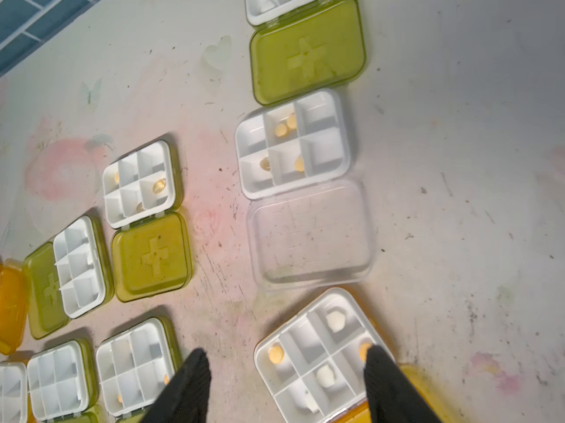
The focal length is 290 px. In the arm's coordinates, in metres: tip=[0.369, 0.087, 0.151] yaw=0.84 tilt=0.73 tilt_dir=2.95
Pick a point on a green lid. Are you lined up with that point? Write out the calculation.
Green lid: at (306, 52)
Where the gripper would land if lowered vertically: (357, 289)
Error right in the image ≈ -0.037 m
Error up in the image ≈ 0.183 m
Image right, in the arm's axes = (cos(yaw), sin(yaw)) = (cos(0.84), sin(0.84)) = (0.667, 0.745)
Image up, in the arm's axes = (-sin(yaw), cos(yaw)) = (-0.745, 0.667)
Move = error right × image right + error up × image up = -0.037 × (0.667, 0.745) + 0.183 × (-0.745, 0.667) = (-0.161, 0.094) m
Target = tip + move = (0.369, 0.087) + (-0.161, 0.094) = (0.208, 0.181) m
Distance to move = √((-0.161)² + 0.094²) = 0.186 m
Lined up (within 0.02 m)? 0.186 ≥ 0.02, so no
